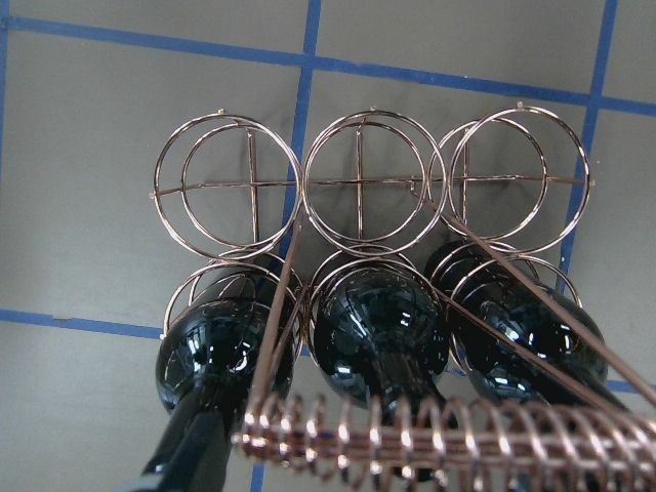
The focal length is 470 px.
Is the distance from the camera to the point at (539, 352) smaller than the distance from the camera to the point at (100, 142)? Yes.
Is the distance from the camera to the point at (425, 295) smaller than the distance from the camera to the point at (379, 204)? Yes.
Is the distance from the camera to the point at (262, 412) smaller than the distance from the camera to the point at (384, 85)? Yes.
